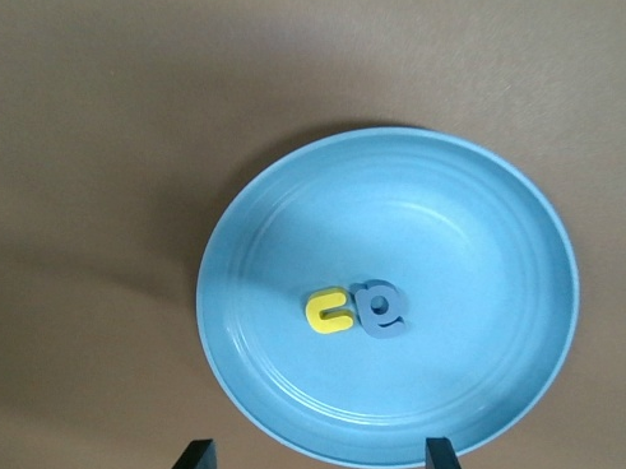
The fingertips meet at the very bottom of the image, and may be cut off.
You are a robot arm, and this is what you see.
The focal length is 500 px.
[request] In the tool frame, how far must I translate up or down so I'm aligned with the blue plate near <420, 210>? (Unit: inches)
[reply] 3.2 in up
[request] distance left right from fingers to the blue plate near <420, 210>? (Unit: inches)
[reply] 1.8 in right
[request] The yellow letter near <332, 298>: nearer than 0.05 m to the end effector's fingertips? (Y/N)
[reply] N
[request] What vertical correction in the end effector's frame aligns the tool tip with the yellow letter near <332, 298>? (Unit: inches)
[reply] 1.4 in up
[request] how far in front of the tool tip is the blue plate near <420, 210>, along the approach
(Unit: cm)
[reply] around 10.0 cm
